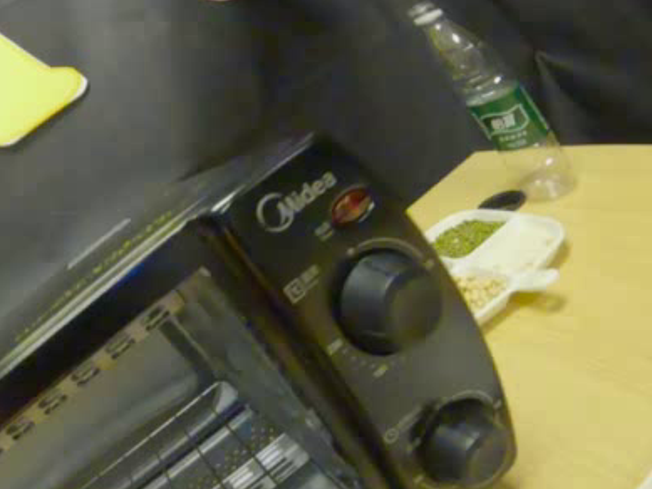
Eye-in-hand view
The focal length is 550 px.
Check which of the surface at column 394, row 347 and the surface at column 84, row 148 is farther from the camera.
=> The surface at column 84, row 148.
depth of the surface at column 522, row 319
=> 391 millimeters.
Please compare the surface at column 520, row 185 and the surface at column 533, row 292 and say which is nearer to the camera.
=> The surface at column 533, row 292.
How far away does the surface at column 523, row 320 sit from the point where this was shot?
=> 388 millimeters.
Estimate how far from the lens the surface at column 212, row 99 is.
=> 671 millimeters.
